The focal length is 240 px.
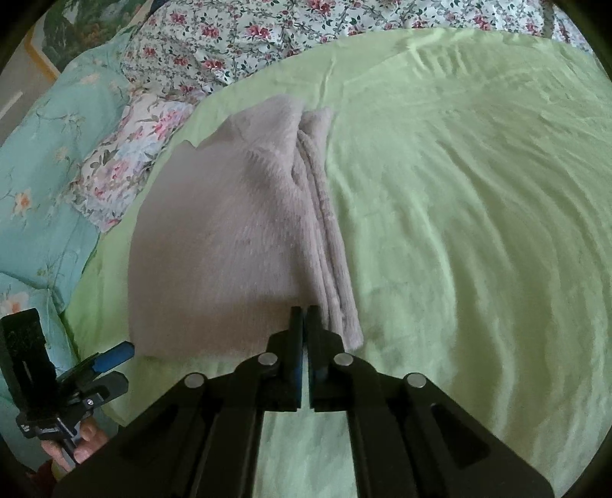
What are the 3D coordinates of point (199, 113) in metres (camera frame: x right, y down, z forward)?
(-0.256, -0.343, 0.463)

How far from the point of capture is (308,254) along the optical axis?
145 mm

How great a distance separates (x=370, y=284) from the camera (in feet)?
0.484

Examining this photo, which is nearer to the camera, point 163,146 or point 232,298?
point 232,298

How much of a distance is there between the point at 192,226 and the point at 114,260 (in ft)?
1.232

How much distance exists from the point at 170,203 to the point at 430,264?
23.9 cm

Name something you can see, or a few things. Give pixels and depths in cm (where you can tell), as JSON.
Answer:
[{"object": "pale floral pillow", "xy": [126, 161], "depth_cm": 46.3}, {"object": "green sheet", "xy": [477, 229], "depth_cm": 12.8}, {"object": "floral quilt", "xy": [237, 41]}, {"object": "turquoise cover", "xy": [46, 161]}]

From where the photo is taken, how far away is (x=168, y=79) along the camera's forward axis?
471 mm

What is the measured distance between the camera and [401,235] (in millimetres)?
154

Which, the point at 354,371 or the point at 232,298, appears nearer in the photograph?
the point at 354,371

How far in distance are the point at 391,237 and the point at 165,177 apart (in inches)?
10.59

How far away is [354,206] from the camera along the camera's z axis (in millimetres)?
181

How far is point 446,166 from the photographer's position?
0.161 metres

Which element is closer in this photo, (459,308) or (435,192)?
(459,308)

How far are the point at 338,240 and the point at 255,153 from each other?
0.334ft

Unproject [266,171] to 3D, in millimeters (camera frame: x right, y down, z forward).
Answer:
(-29, -62, 169)

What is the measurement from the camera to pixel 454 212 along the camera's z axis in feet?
0.466

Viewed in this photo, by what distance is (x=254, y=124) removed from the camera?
0.691 feet
